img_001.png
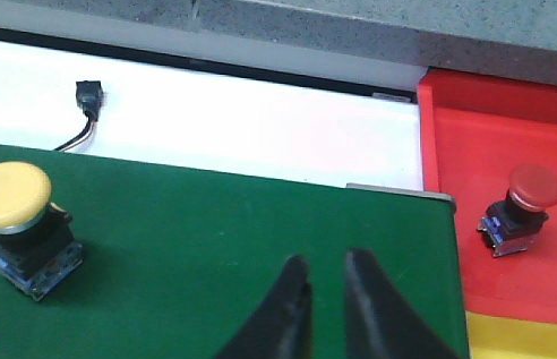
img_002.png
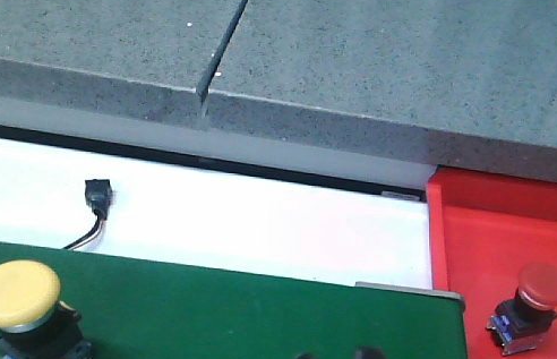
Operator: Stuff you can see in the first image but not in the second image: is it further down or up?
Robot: down
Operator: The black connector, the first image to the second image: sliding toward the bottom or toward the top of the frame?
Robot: toward the bottom
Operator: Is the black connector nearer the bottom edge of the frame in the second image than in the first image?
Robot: yes
